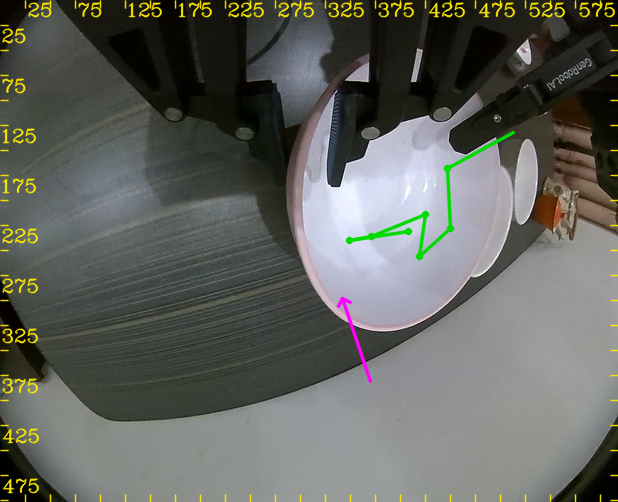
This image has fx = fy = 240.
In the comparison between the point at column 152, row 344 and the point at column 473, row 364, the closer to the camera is the point at column 152, row 344.
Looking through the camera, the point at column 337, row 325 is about 9.0 inches away.
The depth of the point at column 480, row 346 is 9.4 inches.
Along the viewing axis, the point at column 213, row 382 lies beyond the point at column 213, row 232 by 1.6 inches.
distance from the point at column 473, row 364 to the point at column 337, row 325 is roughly 7.6 inches
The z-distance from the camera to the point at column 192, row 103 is 2.5 inches.
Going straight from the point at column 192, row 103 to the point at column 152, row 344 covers 7.8 inches.
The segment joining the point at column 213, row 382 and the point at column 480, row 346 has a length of 13.2 inches.
